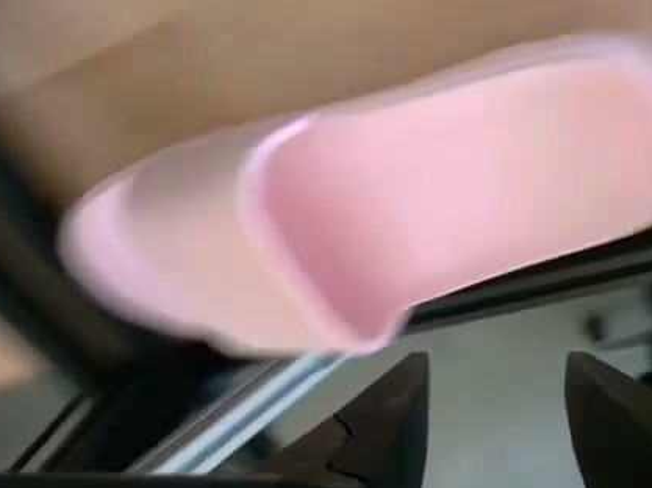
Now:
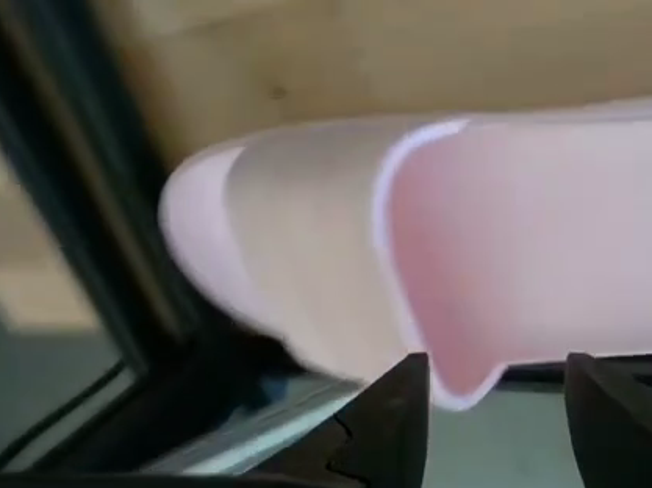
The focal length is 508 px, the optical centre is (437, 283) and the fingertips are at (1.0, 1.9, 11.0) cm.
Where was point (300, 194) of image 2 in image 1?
[188, 207]
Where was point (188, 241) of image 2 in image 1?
[99, 272]
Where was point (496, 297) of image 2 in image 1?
[376, 256]
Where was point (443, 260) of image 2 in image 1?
[325, 235]
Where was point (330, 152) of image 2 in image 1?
[204, 165]
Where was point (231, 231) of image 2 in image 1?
[139, 256]
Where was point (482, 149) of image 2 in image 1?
[328, 139]
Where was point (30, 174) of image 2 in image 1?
out of view
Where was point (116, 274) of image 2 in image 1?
[42, 319]
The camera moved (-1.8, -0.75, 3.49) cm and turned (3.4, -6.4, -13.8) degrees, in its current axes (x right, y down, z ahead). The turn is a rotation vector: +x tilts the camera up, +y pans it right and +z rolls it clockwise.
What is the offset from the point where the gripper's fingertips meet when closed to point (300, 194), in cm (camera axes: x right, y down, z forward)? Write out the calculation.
Same point in image 1: (188, 207)
Lens distortion: small
With the camera's turn undone = (188, 207) rotated by (-3.4, 6.4, 13.8) degrees = (277, 193)
Parallax in x = 277 - 300 = -23 px
Pixels from centre = 277 - 437 = -160 px
Depth = (focal length · move right - pixels from centre · move ahead) / parallax = (508 · (-1.8) - (-160) · 3.49) / (-23) = (-914.4 - (-558.4)) / (-23) = -356 / (-23) = 15.5 cm
Right of the camera = (x - centre x) · depth / focal length = (300 - 437) · 15.5 / 508 = -4.2 cm
Down from the camera = (y - centre y) · depth / focal length = (194 - 283) · 15.5 / 508 = -2.7 cm
Offset = (right, down, depth) - fingertips = (-4.2, -2.7, 15.5) - (1.0, 1.9, 11.0) = (-5.2, -4.6, 4.5) cm
Would closing now pinch that exact spot? no
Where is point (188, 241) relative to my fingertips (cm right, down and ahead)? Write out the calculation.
Same point in image 1: (99, 272)
Lens distortion: small
With the camera's turn undone = (99, 272) rotated by (-3.4, 6.4, 13.8) degrees = (184, 233)
Parallax in y = 233 - 241 = -8 px, too small to triangulate
Depth ≈ 20.6 cm
Right of the camera = (x - centre x) · depth / focal length = (188 - 437) · 20.6 / 508 = -10.1 cm
Down from the camera = (y - centre y) · depth / focal length = (241 - 283) · 20.6 / 508 = -1.7 cm
Offset = (right, down, depth) - fingertips = (-10.1, -1.7, 20.6) - (1.0, 1.9, 11.0) = (-11.1, -3.6, 9.6) cm
Would closing now pinch that exact spot? no
